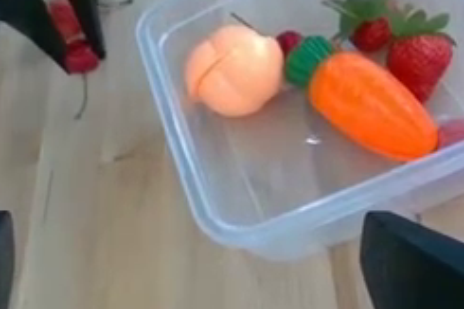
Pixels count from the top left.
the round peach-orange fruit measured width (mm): 55
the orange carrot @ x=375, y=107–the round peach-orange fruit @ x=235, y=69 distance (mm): 76
